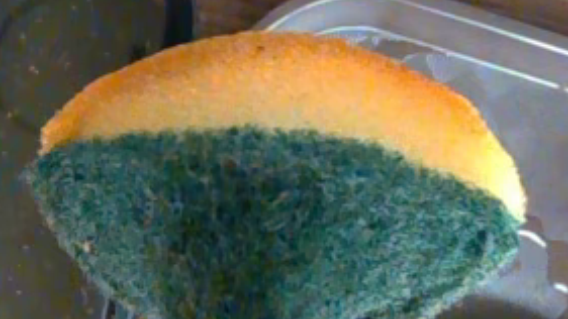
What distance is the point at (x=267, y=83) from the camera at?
73 millimetres.
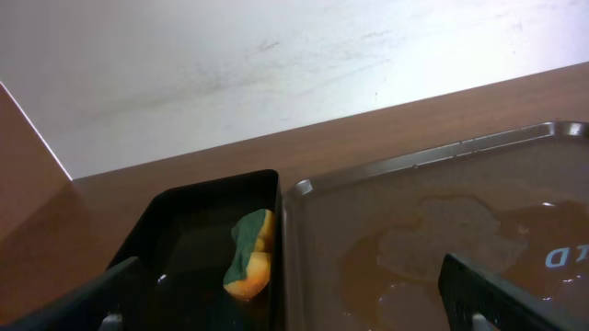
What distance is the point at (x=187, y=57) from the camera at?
541 millimetres.
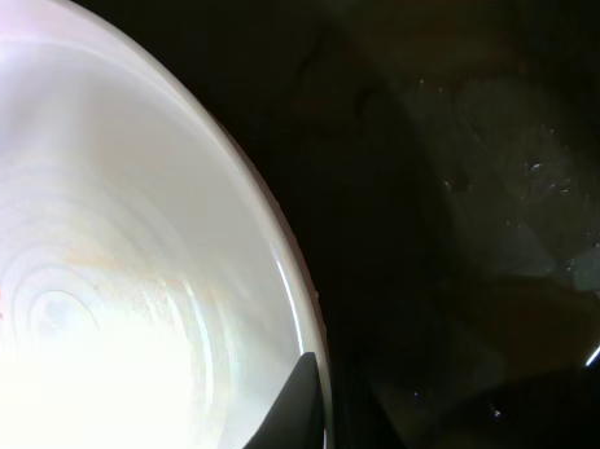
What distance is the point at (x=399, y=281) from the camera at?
91 millimetres.
